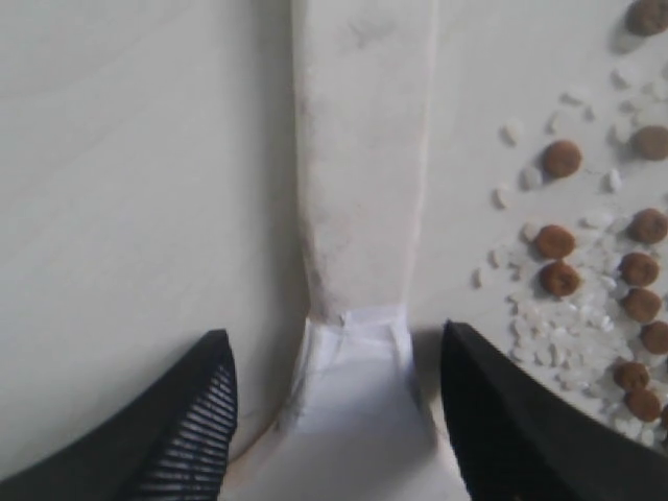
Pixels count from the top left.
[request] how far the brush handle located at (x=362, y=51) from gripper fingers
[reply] 2.7 in
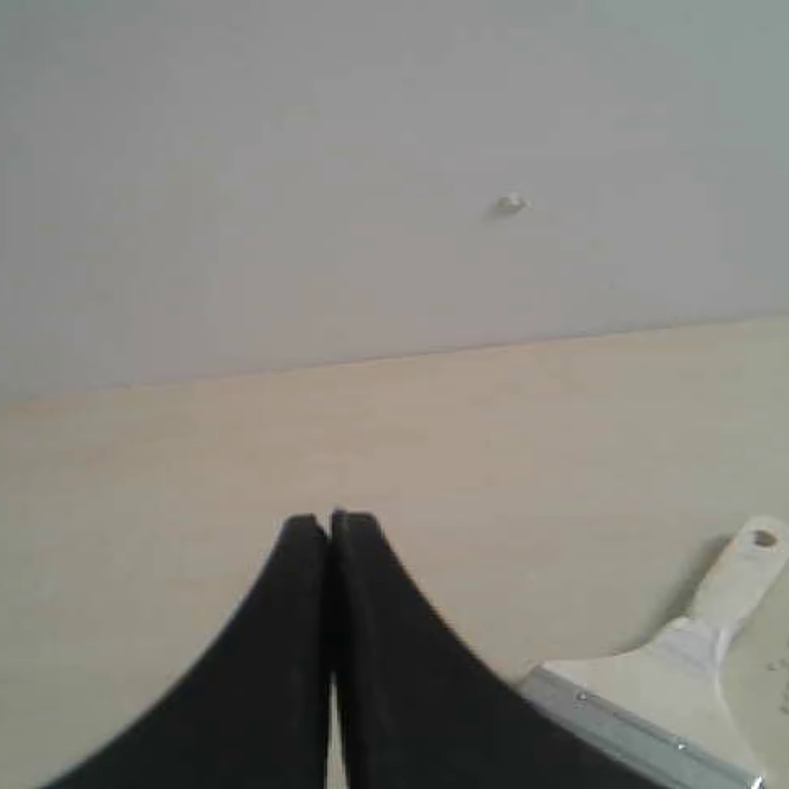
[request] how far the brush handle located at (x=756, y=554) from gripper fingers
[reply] 14.1 in
